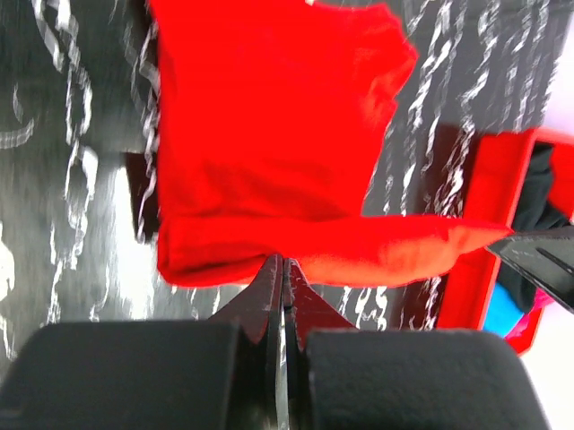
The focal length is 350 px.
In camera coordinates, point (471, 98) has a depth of 50.0 centimetres.
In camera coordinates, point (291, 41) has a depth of 30.1 centimetres.
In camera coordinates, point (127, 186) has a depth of 26.5 centimetres.
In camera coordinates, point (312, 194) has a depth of 35.0 centimetres.
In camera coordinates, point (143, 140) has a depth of 26.3 centimetres.
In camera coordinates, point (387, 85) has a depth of 38.0 centimetres.
